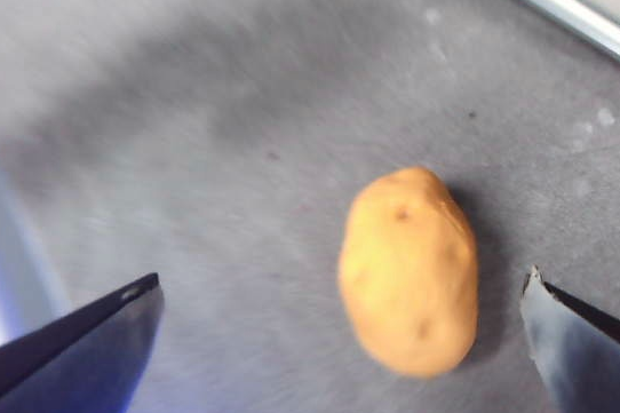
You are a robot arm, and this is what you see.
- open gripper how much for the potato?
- 6.2 centimetres
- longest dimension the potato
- 9.2 centimetres
